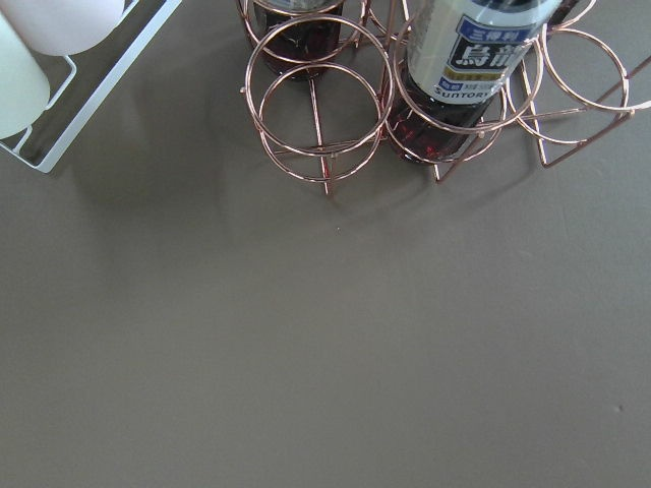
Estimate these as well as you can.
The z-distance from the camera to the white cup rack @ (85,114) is 39.0 cm.
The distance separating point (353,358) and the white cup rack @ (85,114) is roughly 29.5 cm.
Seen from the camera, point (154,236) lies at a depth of 37.9 cm.
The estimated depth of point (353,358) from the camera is 36.7 cm.
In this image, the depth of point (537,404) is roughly 36.2 cm.
